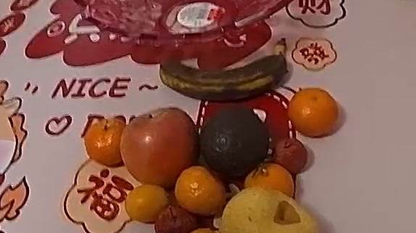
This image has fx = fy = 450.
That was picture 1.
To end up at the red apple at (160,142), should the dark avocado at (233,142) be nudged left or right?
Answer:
left
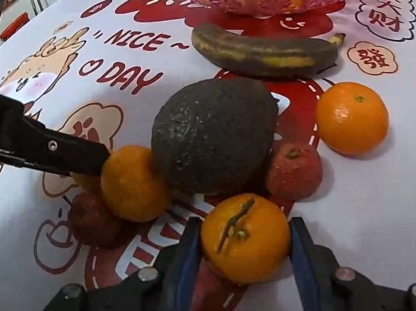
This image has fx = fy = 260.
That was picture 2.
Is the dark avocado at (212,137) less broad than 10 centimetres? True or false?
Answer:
true
